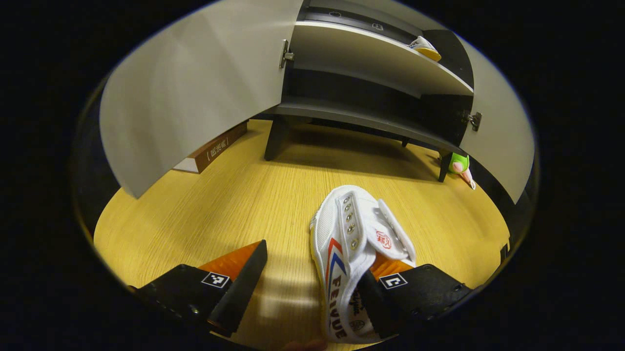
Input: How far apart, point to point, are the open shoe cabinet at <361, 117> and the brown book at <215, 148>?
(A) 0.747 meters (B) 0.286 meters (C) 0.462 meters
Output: B
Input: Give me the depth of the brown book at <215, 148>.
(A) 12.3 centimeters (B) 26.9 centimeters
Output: B
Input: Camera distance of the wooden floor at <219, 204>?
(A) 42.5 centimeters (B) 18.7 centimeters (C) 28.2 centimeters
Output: B
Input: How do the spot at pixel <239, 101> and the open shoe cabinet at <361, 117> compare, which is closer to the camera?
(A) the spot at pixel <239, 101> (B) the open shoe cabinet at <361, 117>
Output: A
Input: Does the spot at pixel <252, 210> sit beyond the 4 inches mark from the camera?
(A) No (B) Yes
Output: B
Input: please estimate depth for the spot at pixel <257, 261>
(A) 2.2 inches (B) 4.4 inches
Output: B
